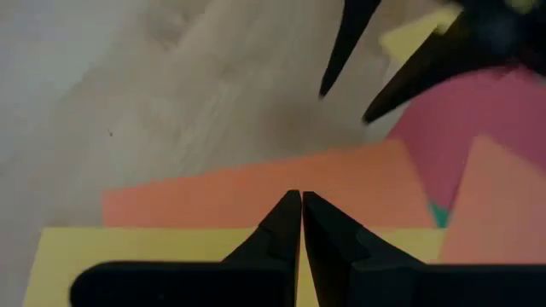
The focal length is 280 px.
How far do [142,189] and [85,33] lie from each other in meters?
0.138

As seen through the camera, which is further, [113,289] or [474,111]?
[474,111]

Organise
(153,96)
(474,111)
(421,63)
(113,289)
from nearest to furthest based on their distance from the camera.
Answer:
(113,289)
(421,63)
(153,96)
(474,111)

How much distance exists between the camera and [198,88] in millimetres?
219

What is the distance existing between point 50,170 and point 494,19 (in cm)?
27.3

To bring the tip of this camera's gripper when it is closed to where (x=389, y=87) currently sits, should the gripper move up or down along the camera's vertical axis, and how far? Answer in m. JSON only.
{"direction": "up", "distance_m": 0.066}

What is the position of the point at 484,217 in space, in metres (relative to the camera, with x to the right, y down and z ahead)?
(0.172, 0.051, 0.226)

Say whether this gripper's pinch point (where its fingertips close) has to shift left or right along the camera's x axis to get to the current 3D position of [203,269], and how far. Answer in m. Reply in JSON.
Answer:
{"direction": "left", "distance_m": 0.019}

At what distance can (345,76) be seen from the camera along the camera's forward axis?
0.818 ft

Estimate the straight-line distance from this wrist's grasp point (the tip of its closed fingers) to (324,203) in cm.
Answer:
1.9

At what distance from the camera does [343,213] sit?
8.3 cm

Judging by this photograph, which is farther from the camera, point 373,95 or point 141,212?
point 373,95

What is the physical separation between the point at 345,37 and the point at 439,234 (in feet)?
0.542

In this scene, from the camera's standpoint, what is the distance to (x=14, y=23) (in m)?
0.209

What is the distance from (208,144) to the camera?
0.206m

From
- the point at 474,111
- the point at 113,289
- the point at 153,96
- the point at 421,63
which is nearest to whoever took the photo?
the point at 113,289

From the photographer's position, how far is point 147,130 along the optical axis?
0.201m

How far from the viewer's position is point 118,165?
18.9cm

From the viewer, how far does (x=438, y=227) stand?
0.708 feet

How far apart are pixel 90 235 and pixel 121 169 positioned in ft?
0.150

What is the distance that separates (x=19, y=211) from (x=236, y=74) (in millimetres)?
174

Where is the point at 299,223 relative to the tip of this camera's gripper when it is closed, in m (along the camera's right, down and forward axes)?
(-0.004, 0.000, -0.034)

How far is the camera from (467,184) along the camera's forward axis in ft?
0.764

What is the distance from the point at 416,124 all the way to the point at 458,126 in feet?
0.142

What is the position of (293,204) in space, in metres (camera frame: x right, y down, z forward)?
(0.006, 0.016, 0.090)

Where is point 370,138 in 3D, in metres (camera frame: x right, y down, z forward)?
(0.080, -0.015, 0.232)

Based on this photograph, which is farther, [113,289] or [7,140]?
[7,140]
